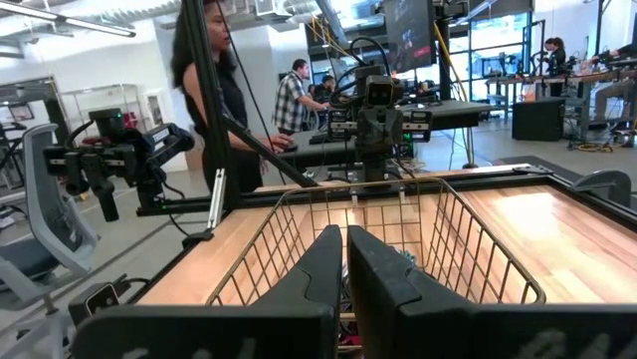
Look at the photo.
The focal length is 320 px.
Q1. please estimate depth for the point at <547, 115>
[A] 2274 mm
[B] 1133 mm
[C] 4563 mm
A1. C

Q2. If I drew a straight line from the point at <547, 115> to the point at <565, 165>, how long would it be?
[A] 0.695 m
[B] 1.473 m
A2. B

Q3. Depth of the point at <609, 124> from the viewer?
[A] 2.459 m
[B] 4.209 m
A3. B

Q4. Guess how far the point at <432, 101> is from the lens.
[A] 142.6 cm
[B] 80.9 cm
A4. A

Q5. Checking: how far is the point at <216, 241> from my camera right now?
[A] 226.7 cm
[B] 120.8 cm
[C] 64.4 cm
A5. C

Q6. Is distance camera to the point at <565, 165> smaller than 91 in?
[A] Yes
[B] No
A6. B

